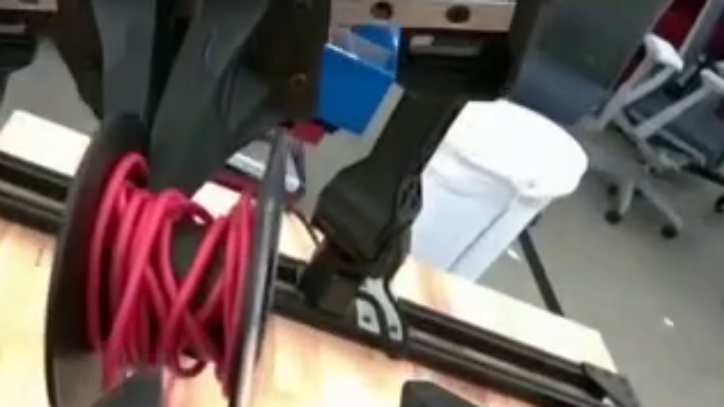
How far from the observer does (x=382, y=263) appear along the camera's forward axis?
2.316 ft

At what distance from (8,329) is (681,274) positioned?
11.090 ft

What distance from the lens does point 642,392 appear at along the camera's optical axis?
255.4cm

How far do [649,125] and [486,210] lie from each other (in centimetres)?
187.3

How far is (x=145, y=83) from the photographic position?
6.43 inches

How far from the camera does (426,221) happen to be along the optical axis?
6.531 ft

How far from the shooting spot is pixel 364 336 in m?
0.733

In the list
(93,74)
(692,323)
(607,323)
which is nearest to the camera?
(93,74)

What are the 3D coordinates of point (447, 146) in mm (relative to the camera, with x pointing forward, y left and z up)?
(1855, -191, 131)

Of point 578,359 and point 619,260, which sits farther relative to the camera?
point 619,260

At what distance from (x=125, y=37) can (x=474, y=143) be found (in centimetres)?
170.2

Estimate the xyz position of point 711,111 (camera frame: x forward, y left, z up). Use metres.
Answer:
(3.805, -1.557, 0.400)

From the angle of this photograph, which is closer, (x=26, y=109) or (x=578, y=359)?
(x=578, y=359)

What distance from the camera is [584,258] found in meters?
3.161

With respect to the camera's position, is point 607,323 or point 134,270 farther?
point 607,323

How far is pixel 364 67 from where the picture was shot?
2.049 meters

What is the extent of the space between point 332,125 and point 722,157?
228.9 centimetres

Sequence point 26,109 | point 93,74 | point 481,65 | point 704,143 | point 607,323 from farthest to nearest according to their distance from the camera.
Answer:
1. point 704,143
2. point 607,323
3. point 26,109
4. point 481,65
5. point 93,74

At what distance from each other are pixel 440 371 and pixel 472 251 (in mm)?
1298

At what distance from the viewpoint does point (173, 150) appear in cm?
15.5

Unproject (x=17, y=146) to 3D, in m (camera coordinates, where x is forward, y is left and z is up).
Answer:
(0.712, 0.347, 0.060)

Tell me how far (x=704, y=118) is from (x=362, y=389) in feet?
11.328

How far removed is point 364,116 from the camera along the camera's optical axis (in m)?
2.144
